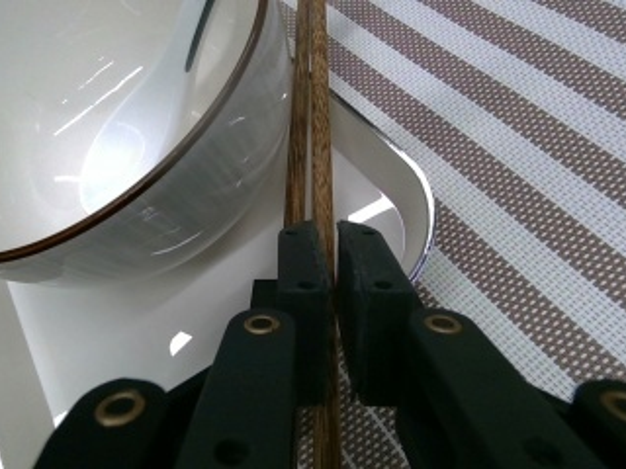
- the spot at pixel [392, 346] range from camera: 80 millimetres
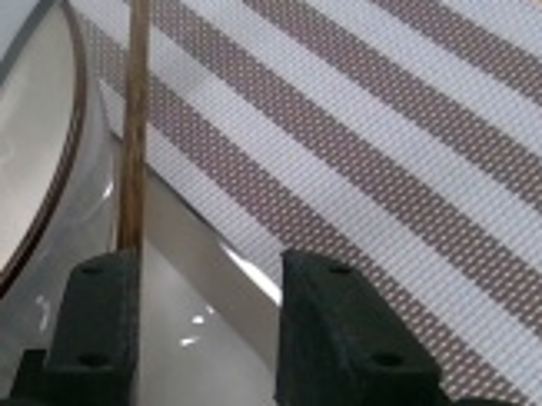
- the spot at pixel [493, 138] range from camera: 185 millimetres
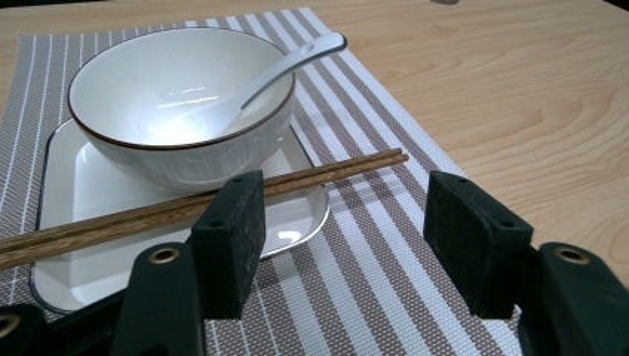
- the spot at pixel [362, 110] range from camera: 277 millimetres
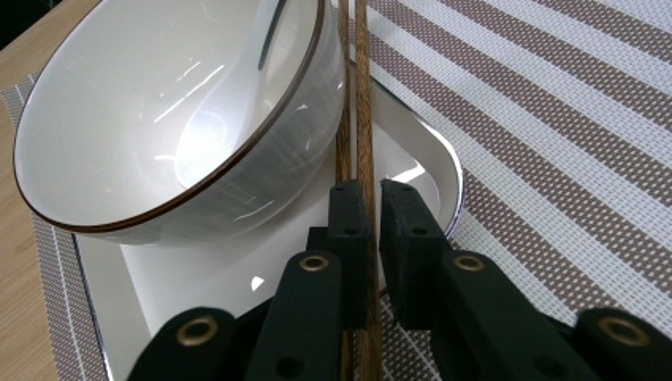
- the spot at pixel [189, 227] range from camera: 93 millimetres
